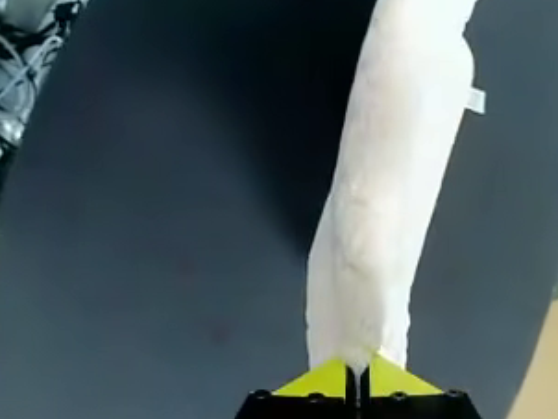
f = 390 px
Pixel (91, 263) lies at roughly 363 mm from the camera.
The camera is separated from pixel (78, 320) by 359 mm.
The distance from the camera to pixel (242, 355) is 378 mm.
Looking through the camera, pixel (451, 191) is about 409 mm away.
